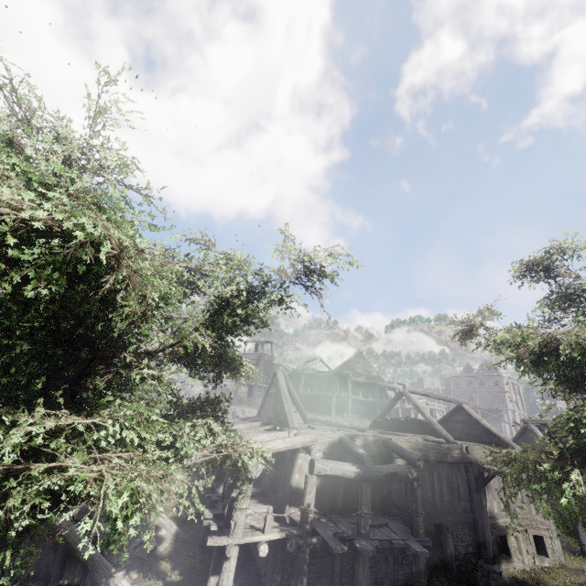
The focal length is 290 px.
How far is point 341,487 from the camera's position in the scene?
12.7 meters

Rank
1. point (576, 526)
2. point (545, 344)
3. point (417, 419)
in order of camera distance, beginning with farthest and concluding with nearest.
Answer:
point (417, 419) > point (576, 526) > point (545, 344)

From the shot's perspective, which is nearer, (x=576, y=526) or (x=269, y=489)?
(x=269, y=489)

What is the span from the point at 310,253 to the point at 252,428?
11743 millimetres

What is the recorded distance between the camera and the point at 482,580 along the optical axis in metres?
11.7

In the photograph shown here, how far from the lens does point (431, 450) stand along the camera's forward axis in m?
14.8

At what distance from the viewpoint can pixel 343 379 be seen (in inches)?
1479

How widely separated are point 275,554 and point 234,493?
102 inches

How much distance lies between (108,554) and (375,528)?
10.9m

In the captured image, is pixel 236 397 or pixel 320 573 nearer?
pixel 320 573

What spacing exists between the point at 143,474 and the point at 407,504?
14.0 m

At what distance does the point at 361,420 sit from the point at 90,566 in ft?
86.4

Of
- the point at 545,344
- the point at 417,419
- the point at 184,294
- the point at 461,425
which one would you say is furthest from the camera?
the point at 417,419

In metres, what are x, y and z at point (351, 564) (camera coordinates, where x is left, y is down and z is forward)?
(-2.37, 11.06, 11.94)

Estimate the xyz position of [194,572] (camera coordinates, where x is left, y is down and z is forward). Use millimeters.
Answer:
(4092, 11628, 12180)

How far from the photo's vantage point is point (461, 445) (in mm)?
15703

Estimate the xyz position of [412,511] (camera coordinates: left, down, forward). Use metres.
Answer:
(-4.65, 8.50, 11.40)

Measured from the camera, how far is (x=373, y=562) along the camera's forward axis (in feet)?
40.1

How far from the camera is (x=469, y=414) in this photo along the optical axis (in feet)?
67.4

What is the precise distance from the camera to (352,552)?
12.1 meters

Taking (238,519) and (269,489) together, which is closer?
(238,519)

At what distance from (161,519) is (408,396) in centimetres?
1636

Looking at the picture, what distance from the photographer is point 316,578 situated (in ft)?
37.4
